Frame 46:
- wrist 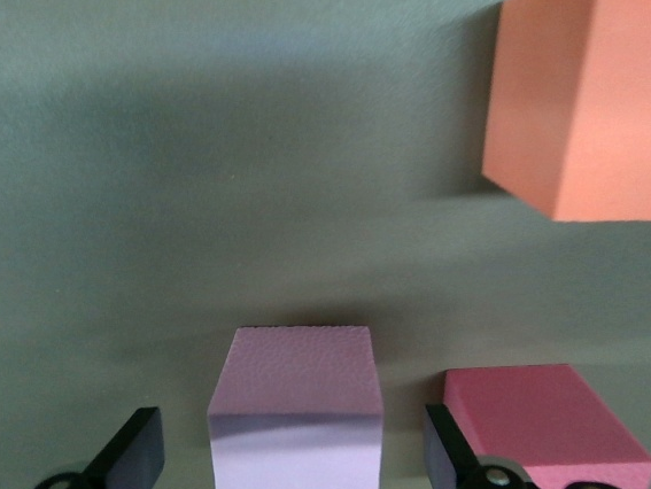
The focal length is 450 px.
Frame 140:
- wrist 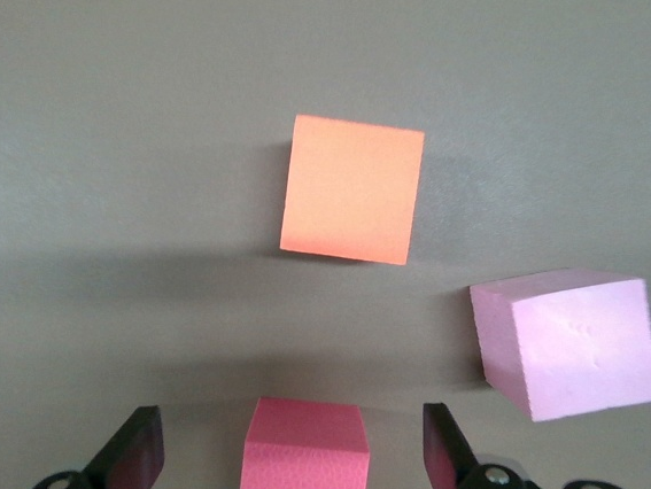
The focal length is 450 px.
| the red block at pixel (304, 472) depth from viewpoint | 8.1 in |
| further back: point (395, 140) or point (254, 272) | Point (254, 272) |
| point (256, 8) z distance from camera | 10.0 in |
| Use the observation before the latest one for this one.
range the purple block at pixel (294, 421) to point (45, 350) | 5.5 in |
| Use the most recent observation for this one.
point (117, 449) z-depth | 4.7 in |
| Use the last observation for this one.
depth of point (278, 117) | 10.1 in |
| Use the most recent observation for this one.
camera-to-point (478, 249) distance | 10.2 in |
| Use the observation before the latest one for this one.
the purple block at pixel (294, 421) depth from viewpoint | 5.5 in |
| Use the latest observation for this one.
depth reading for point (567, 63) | 10.1 in |
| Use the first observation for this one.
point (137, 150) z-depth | 6.8 in |
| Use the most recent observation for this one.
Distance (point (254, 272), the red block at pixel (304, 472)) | 4.3 in |
